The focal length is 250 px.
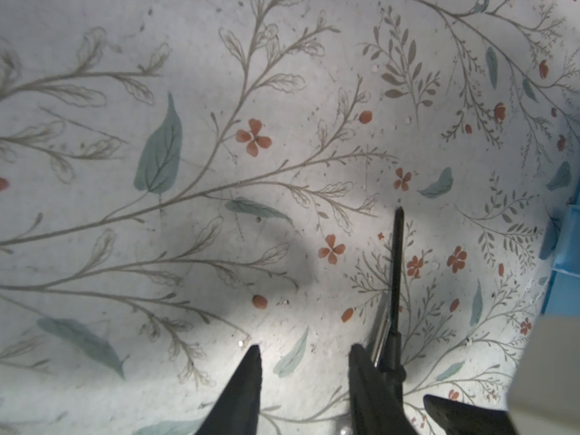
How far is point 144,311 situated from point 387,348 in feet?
0.398

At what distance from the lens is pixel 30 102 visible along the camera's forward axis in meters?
0.086

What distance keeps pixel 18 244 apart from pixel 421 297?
18.7cm

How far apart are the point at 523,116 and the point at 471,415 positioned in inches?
7.02

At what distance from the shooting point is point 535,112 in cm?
16.7

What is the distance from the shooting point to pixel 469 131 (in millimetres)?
148

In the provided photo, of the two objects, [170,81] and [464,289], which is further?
[464,289]

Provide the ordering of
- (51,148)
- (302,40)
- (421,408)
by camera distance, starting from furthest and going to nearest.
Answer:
(421,408) > (302,40) > (51,148)

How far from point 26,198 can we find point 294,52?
0.111 m

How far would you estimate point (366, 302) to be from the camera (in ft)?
0.452

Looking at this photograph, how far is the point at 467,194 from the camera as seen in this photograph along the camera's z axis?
6.06 inches

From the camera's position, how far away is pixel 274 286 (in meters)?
0.119

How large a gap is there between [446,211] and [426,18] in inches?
3.98

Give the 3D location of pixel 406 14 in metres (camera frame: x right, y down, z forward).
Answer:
(0.060, -0.098, 0.125)

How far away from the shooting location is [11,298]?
0.090 m

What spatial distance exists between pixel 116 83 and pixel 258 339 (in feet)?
0.369

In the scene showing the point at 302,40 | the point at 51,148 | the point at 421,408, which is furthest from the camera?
the point at 421,408

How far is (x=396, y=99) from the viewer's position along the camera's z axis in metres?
0.129

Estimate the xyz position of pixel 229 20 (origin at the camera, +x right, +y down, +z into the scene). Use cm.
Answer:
(-2.3, -7.3, 10.1)

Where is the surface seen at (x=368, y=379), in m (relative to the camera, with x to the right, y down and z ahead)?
(0.024, 0.046, 0.074)

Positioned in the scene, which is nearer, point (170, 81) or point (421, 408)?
point (170, 81)

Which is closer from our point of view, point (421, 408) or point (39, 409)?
point (39, 409)

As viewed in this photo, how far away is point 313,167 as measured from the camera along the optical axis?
0.119 metres
